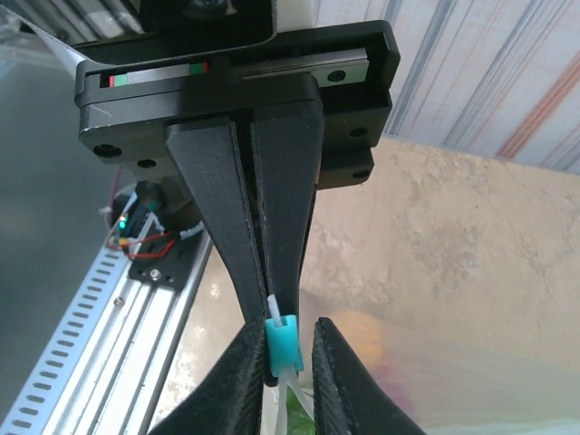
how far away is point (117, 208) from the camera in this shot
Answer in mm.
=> 492
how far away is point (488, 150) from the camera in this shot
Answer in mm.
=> 687
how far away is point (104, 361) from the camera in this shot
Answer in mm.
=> 384
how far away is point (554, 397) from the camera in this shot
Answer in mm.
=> 403
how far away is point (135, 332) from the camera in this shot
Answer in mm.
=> 404
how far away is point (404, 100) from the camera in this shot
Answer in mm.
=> 638
